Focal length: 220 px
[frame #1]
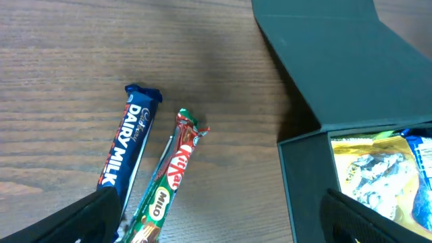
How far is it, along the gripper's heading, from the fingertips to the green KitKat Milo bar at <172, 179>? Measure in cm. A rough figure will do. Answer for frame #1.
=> Roughly 8 centimeters.
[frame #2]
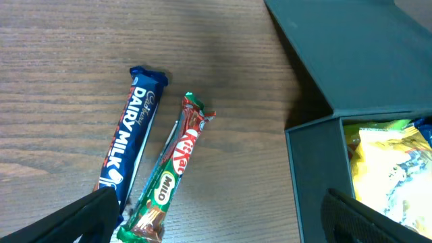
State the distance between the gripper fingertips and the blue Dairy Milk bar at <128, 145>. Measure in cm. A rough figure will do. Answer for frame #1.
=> Roughly 13 centimeters.
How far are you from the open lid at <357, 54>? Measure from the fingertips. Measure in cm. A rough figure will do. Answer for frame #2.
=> Roughly 21 centimeters.
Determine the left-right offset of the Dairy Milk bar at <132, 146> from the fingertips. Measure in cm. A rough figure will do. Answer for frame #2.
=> Left by 7 centimeters.
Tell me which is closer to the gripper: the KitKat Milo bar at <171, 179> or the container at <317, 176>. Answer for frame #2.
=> The KitKat Milo bar.
